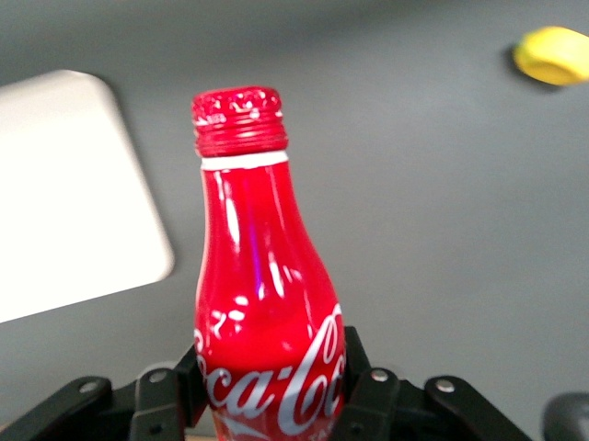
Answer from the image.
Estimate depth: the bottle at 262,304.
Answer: Depth: 9.9 cm.
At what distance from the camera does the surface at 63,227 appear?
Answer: Somewhere near 46.0 cm.
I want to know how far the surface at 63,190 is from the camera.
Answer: It's about 45.0 cm away.
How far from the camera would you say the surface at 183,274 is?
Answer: About 47.7 cm from the camera.
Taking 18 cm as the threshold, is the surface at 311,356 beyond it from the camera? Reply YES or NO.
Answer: NO
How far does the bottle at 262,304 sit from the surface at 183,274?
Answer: Straight line: 40.7 cm.
